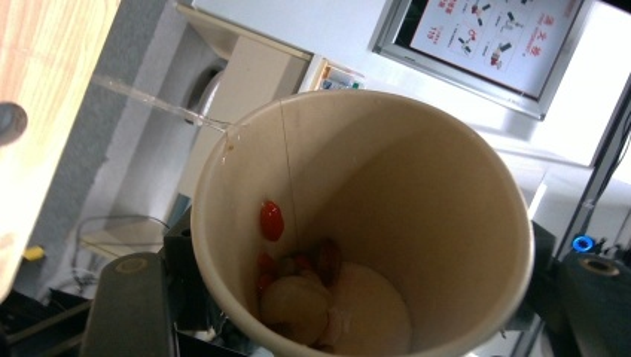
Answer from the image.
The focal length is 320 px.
1. Work out how far the point at (627, 219) is from the camera's viewpoint.
~5 feet
2. Work out how far the point at (192, 24) is from the camera's viewpoint.
~5 feet
3. Work out how far the point at (228, 20) is from the camera's viewpoint.
~5 feet
4. Work out how far the point at (387, 17) is from the camera's viewpoint.
~5 feet
5. Work out how far the point at (420, 15) is from the camera's viewpoint.
~4 feet
